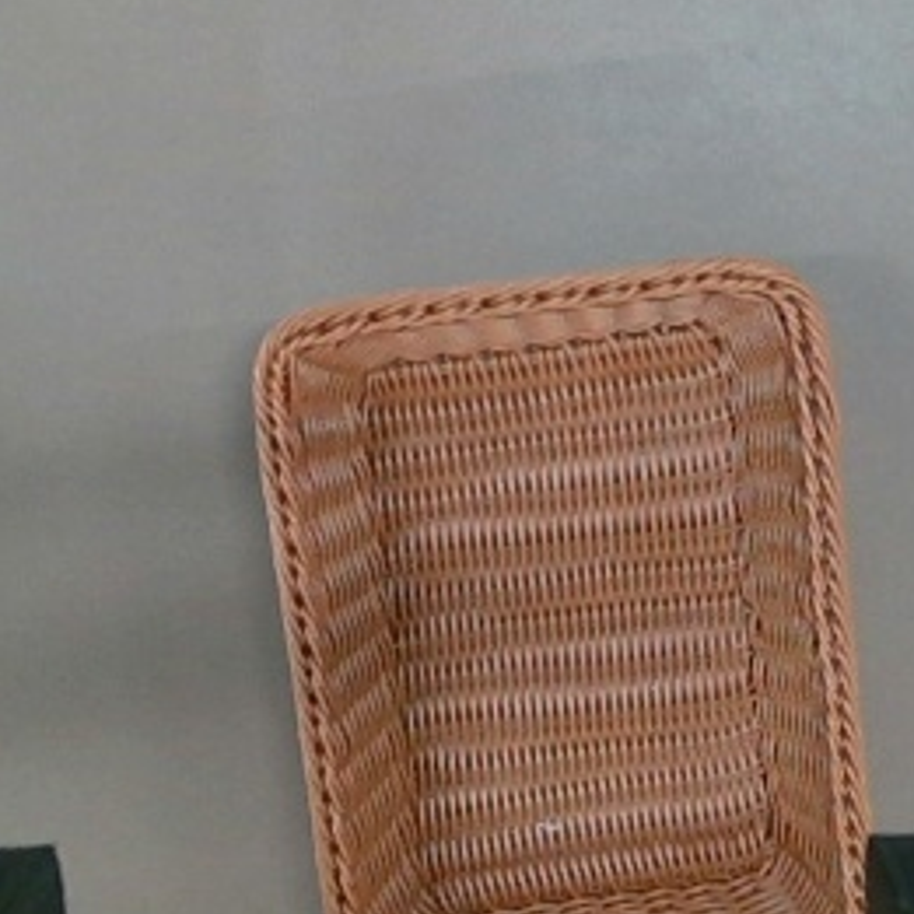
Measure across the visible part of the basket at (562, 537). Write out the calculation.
Real span: about 24.3 cm
Opposite edges: (297, 686), (850, 624)
Span in pixels = sqrt((850 - 297)^2 + (686 - 624)^2) = 556 px
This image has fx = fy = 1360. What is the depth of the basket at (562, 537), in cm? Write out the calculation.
Distance from the camera = focal length * real span / span in pixels = 1360 * 24.3 / 556 = 59.4 cm
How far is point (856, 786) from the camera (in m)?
0.596
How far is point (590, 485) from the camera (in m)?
0.637
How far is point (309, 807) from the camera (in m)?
0.664
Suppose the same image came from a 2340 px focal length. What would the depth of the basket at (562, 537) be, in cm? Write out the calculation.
Distance from the camera = focal length * real span / span in pixels = 2340 * 24.3 / 556 = 102.3 cm
